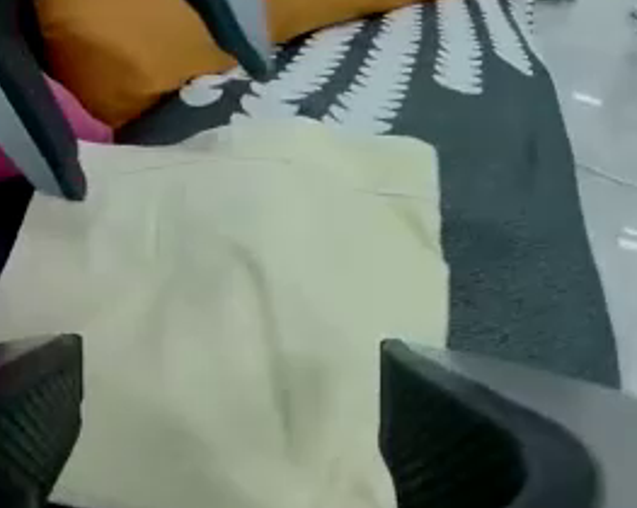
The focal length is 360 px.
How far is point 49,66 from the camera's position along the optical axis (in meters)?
0.233

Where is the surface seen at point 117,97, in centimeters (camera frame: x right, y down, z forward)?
(-16.8, -12.9, 25.8)

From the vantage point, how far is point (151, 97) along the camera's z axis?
10.71 inches

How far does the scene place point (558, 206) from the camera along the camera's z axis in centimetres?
29.1

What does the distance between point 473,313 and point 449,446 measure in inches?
7.23

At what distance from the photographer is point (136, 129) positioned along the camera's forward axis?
0.877 ft

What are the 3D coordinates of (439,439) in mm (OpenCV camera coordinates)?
(21, 32, 64)

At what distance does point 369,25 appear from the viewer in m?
0.378

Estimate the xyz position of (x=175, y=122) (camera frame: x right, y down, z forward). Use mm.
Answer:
(-115, -106, 268)

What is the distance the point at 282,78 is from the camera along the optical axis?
12.17 inches

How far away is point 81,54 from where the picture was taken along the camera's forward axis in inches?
9.02

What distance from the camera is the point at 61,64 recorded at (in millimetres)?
232

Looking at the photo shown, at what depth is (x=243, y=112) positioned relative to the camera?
27.8cm
